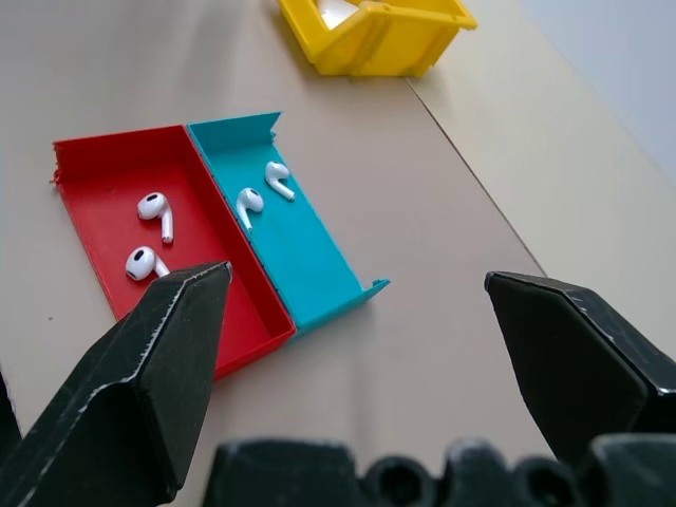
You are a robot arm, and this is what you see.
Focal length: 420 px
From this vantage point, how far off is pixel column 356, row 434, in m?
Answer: 0.240 meters from the camera.
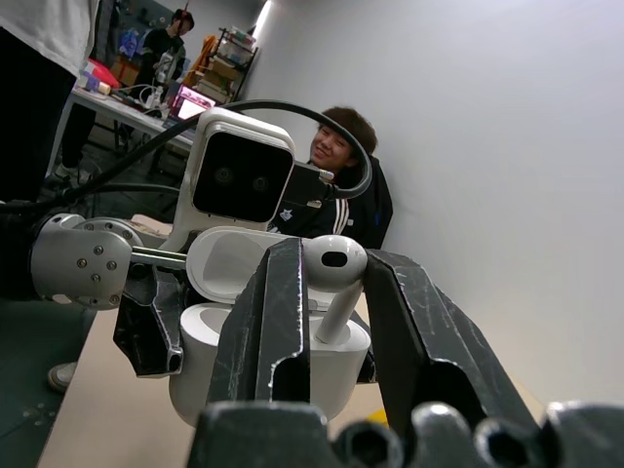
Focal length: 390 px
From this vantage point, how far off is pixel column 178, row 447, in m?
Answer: 0.282 meters from the camera.
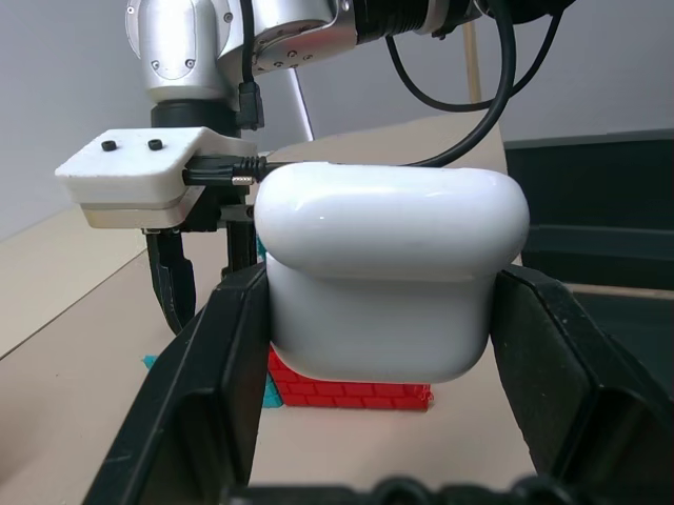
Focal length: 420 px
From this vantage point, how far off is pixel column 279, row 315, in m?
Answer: 0.087 meters from the camera.
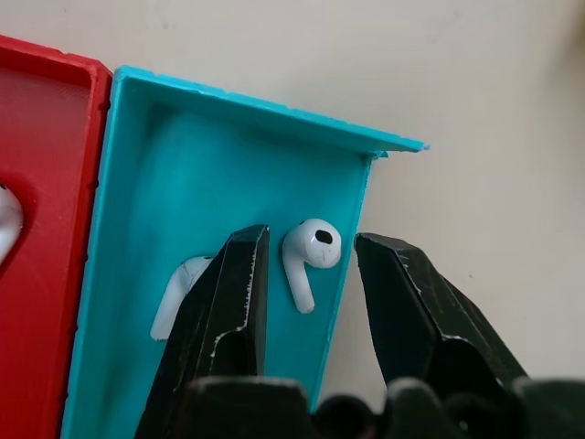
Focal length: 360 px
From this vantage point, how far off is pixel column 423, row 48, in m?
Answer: 0.119 meters from the camera.
